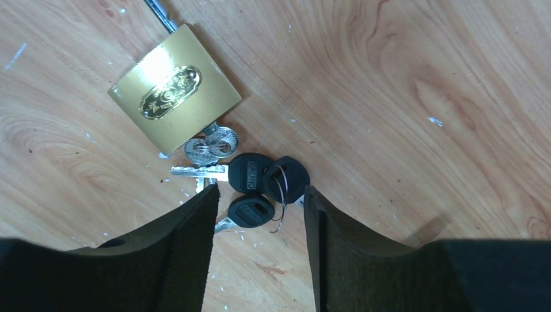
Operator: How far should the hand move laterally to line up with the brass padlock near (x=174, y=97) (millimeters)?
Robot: Just about 44mm left.
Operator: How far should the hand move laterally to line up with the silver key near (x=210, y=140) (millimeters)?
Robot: Just about 30mm left.
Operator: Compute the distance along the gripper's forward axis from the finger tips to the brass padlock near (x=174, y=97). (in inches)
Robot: The brass padlock near (x=174, y=97): 1.3in.
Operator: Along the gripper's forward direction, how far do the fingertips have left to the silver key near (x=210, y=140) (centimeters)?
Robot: About 2.8cm, forward only.
